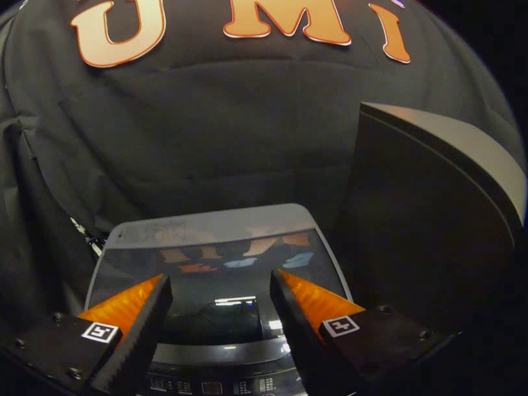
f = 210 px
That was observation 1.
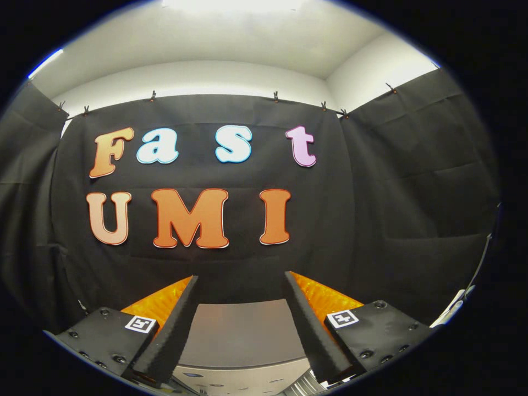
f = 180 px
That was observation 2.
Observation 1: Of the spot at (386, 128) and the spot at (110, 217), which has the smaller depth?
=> The spot at (386, 128).
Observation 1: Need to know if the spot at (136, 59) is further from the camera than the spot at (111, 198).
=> No.
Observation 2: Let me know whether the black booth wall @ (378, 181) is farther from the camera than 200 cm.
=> No.
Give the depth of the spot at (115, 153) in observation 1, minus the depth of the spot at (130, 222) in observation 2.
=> -16.3 cm.
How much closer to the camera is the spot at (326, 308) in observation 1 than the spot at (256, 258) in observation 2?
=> 73.7 cm.
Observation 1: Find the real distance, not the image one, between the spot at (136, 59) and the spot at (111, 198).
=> 55.6 cm.
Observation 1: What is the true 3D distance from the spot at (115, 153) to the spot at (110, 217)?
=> 33.1 cm.
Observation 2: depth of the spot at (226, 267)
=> 78.9 cm.
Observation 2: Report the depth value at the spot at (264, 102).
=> 94.1 cm.
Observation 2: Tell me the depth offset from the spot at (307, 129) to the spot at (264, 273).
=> -16.1 cm.
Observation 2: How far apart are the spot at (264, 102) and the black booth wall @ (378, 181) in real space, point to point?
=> 86.3 cm.
